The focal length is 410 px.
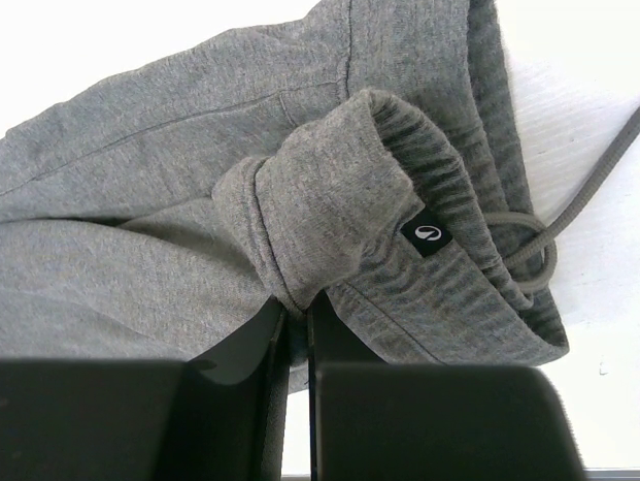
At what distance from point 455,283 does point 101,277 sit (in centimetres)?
21.1

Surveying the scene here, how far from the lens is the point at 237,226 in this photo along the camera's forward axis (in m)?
0.13

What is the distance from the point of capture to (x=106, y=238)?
0.779 feet

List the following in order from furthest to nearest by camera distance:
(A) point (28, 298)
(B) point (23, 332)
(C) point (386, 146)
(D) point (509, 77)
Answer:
(B) point (23, 332), (A) point (28, 298), (D) point (509, 77), (C) point (386, 146)

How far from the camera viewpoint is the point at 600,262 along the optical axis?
7.63 inches

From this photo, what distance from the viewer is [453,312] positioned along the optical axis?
17.6 cm

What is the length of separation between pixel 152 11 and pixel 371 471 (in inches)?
8.46

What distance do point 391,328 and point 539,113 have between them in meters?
0.11

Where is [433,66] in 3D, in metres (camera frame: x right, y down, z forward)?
(0.043, -0.066, 0.154)

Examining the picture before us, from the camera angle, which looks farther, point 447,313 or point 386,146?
point 447,313

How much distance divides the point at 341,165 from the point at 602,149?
0.12 meters

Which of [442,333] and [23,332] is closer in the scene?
[442,333]

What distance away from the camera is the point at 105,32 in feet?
0.65

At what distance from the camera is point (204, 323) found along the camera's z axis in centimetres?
22.5

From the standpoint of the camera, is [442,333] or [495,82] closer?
[495,82]

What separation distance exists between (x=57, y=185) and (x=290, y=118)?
15.5 cm

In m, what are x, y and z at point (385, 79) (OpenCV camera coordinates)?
(0.026, -0.064, 0.161)

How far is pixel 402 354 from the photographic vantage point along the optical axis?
195mm

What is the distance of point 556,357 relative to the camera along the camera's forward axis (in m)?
0.20

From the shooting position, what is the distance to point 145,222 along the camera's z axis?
231 mm

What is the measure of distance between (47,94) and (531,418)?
273 mm

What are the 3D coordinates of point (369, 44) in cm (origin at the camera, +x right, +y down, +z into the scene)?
(1.9, -7.7, 15.9)

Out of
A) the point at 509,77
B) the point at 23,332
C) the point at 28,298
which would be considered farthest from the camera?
the point at 23,332
